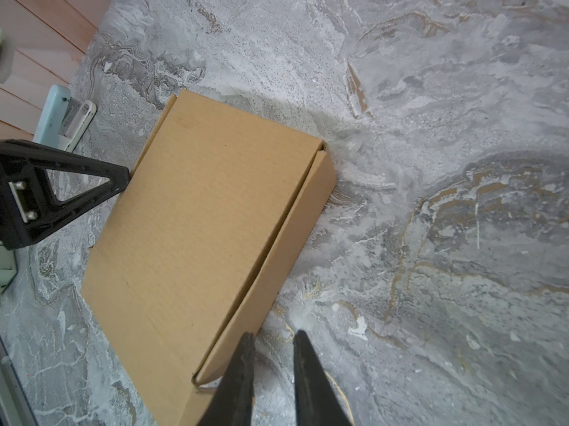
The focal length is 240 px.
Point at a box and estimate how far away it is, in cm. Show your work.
Pixel: (195, 252)
Opposite edges: (129, 375), (264, 119)
Apparent size = √((264 - 129)² + (375 - 119)²) = 289 px
Real size ≈ 17.9 cm
Depth = focal length · real size / apparent size = 240 · 17.9 / 289 = 14.9 cm
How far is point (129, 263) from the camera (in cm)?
17.9
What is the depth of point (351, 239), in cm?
17.5
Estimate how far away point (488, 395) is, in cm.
12.8
